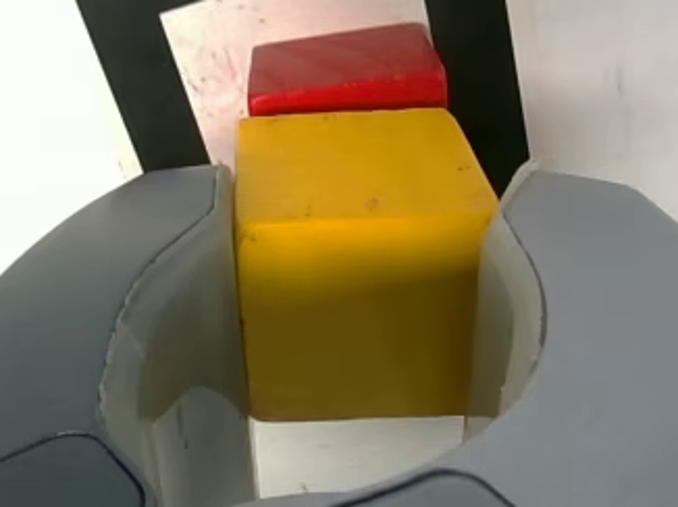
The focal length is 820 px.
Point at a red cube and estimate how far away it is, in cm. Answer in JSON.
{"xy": [348, 69], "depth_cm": 16.4}
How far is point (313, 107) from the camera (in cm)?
15.6
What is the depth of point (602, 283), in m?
0.084
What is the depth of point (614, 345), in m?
0.076
